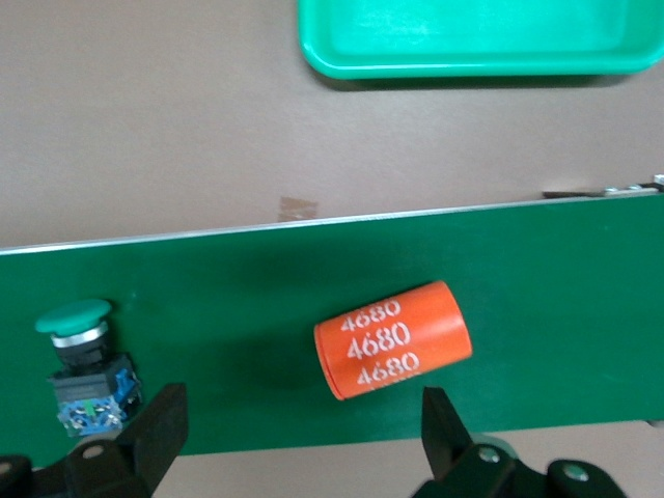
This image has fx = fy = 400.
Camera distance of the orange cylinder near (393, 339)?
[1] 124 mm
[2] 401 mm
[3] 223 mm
[3]
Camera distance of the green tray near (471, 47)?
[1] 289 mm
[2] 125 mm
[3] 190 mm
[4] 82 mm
[1]
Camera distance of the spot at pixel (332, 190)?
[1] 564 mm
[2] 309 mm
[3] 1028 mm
[2]
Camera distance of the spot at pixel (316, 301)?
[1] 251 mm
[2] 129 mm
[1]
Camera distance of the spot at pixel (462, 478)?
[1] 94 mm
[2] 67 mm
[1]
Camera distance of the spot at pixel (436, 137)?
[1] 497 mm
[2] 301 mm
[2]
